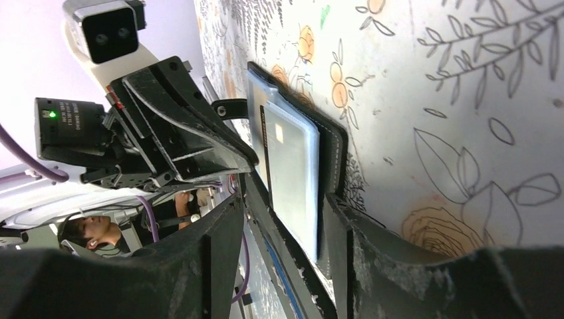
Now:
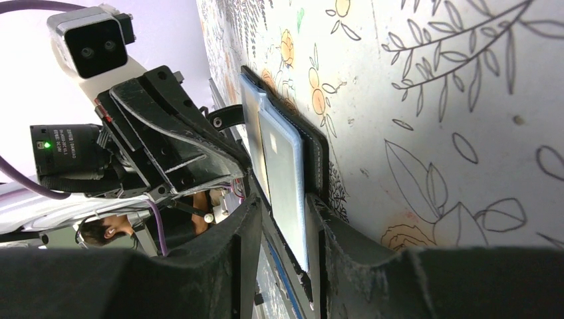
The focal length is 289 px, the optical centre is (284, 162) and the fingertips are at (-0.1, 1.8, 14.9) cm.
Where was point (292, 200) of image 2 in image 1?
[302, 193]
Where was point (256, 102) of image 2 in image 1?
[265, 97]
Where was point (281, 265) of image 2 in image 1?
[279, 261]
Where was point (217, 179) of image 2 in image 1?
[224, 171]
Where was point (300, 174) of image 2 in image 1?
[314, 166]
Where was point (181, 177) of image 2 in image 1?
[186, 166]
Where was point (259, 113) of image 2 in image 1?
[266, 108]
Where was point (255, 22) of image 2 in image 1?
[269, 19]
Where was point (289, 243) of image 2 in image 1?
[297, 238]
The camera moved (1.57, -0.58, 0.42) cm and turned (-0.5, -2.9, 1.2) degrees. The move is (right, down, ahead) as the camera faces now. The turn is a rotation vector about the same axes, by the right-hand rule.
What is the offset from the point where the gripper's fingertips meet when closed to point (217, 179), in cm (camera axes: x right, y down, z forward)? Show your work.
In image 1: (224, 171)
Lens distortion: small
With the camera's turn undone = (224, 171) rotated by (0.5, 2.9, -1.2) degrees = (239, 169)
Parallax in x = 239 − 217 = 22 px
Pixels from centre = 239 − 284 = -45 px
Depth = (focal length × move right − pixels from centre × move ahead) / parallax = (289 × 1.57 − (-45) × 0.42) / 22 = (453.73 − (-18.9)) / 22 = 472.63 / 22 = 21.5 cm
Right of the camera = (x − centre x) × depth / focal length = (217 − 284) × 21.5 / 289 = -5.0 cm
Down from the camera = (y − centre y) × depth / focal length = (179 − 162) × 21.5 / 289 = 1.3 cm
From the fingertips = (right, down, depth) − fingertips = (-5.0, 1.3, 21.5) − (-0.1, 1.8, 14.9) = (-4.9, -0.5, 6.6) cm
If I closed now, would that point be between the fingertips? no
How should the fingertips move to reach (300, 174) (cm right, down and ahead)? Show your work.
In image 1: (314, 166)
Lens distortion: small
With the camera's turn undone = (314, 166) rotated by (0.5, 2.9, -1.2) degrees = (329, 163)
Parallax in x = 329 − 300 = 29 px
Pixels from centre = 329 − 284 = 45 px
Depth = (focal length × move right − pixels from centre × move ahead) / parallax = (289 × 1.57 − 45 × 0.42) / 29 = (453.73 − 18.9) / 29 = 434.83 / 29 = 15.0 cm
Right of the camera = (x − centre x) × depth / focal length = (300 − 284) × 15.0 / 289 = 0.8 cm
Down from the camera = (y − centre y) × depth / focal length = (174 − 162) × 15.0 / 289 = 0.6 cm
From the fingertips = (right, down, depth) − fingertips = (0.8, 0.6, 15.0) − (-0.1, 1.8, 14.9) = (0.9, -1.2, 0.1) cm
If I closed now, would that point be between the fingertips? maybe
